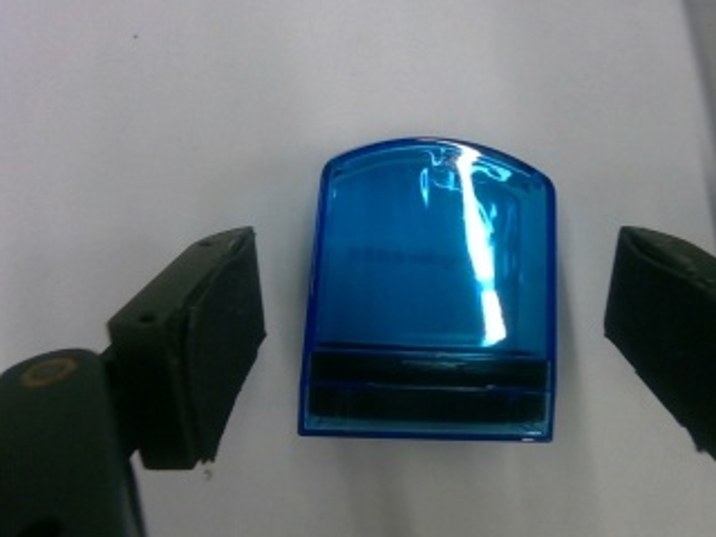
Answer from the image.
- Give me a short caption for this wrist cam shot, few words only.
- Translucent blue item between gripper jaws
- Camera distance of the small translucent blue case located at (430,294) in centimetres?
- Close to 9.5 cm.
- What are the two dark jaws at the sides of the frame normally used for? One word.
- Gripping
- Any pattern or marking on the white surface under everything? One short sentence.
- It's mostly plain, with a few tiny dark specks.
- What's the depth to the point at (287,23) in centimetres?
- 11.2 cm from the camera.
